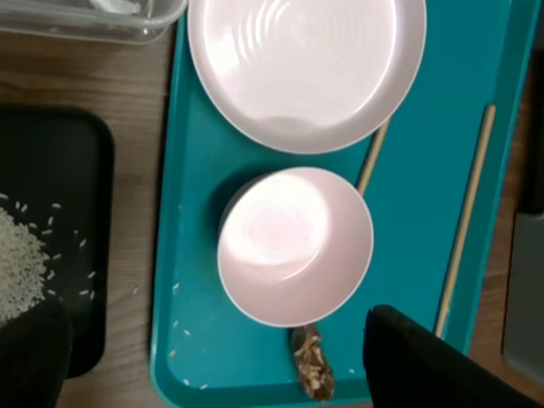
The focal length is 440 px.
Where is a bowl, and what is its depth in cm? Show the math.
Position in the image: (296, 226)
Edges: (218, 247), (372, 247)
Apparent size = 372 - 218 = 154 px
Actual size ≈ 11.6 cm
Distance = focal length * actual size / apparent size = 440 * 11.6 / 154 = 33.1 cm
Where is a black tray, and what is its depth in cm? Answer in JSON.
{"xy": [49, 144], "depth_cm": 30.6}
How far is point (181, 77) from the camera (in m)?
0.312
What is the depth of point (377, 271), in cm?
39.1
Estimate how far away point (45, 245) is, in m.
0.317
